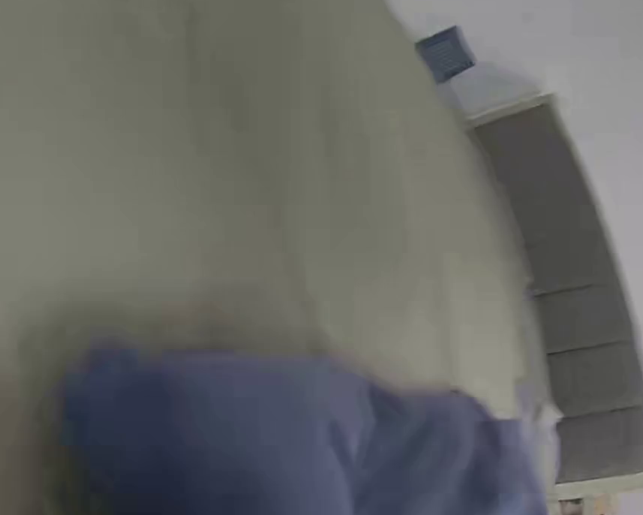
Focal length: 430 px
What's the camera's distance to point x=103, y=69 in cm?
12.5 centimetres.
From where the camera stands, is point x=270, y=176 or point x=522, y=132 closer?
Point x=270, y=176.
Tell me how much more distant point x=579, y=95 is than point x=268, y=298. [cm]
113.9 centimetres.
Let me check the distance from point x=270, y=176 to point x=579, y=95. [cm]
155.3 centimetres.
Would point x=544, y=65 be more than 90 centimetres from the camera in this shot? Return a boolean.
True
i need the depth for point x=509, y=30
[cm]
110.2 centimetres.
